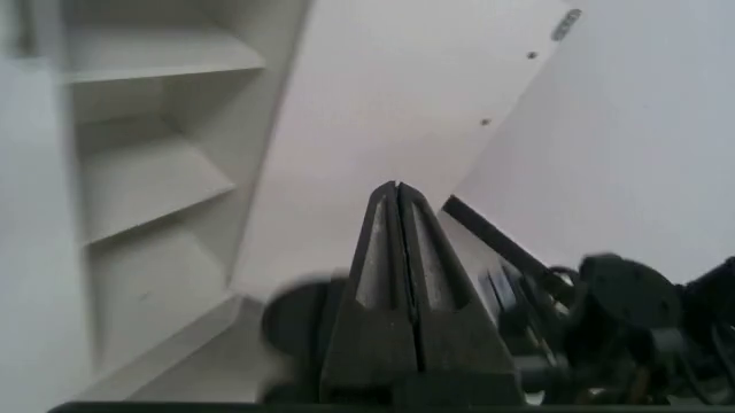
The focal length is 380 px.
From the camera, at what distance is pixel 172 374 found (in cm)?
43.0

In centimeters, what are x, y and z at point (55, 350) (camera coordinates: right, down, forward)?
(-23.0, 10.2, 27.5)

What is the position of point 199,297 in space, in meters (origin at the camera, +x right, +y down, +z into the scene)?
(-0.181, 0.093, 0.406)

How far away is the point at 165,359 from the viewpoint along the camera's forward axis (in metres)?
0.399

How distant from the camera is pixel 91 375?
0.318m

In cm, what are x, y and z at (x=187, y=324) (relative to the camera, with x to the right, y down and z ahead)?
(-17.9, 11.2, 37.4)

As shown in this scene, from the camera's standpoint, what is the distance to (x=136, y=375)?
0.369 meters

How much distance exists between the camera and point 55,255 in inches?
9.35

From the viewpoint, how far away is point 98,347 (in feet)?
1.037

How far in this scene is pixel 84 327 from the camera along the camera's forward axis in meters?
0.289

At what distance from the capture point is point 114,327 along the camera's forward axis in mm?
333

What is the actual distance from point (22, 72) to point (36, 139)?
0.035 metres

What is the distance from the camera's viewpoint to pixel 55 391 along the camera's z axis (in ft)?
0.968
